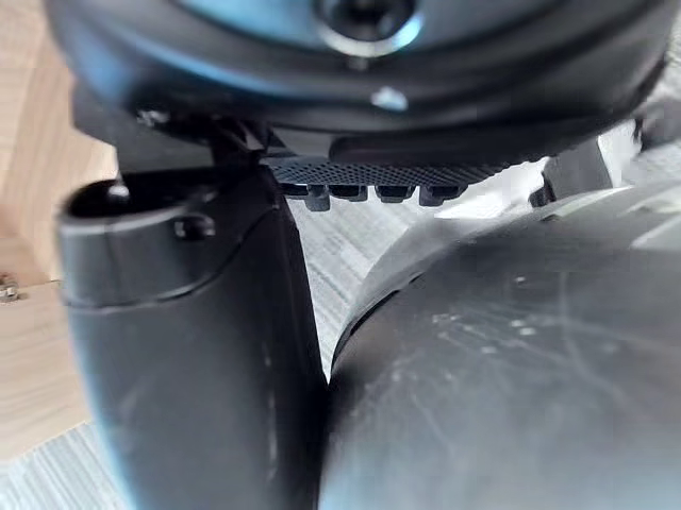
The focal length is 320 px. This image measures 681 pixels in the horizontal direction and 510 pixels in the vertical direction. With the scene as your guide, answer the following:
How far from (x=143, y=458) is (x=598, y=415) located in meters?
0.070

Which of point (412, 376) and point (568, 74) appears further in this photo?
point (412, 376)

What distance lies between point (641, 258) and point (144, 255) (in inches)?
3.70

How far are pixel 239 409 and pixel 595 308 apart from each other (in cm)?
6.8

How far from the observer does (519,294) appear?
78mm

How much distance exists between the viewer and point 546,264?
0.084 metres

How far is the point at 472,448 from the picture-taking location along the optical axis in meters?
0.054

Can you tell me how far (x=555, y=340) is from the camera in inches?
2.44

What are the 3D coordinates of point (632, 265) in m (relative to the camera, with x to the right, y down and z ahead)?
(0.061, 0.001, 0.068)

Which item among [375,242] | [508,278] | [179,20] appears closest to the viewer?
[179,20]

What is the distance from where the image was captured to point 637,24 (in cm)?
4.1

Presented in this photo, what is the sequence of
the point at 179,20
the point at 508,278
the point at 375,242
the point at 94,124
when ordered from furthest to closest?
1. the point at 375,242
2. the point at 508,278
3. the point at 94,124
4. the point at 179,20

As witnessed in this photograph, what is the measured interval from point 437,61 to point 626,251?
65 millimetres

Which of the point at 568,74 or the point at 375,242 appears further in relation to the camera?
the point at 375,242

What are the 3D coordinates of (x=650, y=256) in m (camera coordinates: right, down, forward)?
(0.066, -0.001, 0.068)

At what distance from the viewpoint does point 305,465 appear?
0.060m

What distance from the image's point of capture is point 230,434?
5.0cm

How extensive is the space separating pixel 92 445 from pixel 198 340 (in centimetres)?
150.3

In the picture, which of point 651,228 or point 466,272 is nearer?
point 651,228

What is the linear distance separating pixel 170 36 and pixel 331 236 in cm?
60.8

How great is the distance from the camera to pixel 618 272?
0.223ft

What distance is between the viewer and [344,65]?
0.136 feet

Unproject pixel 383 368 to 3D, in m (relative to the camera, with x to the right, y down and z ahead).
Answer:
(0.009, 0.028, 0.083)
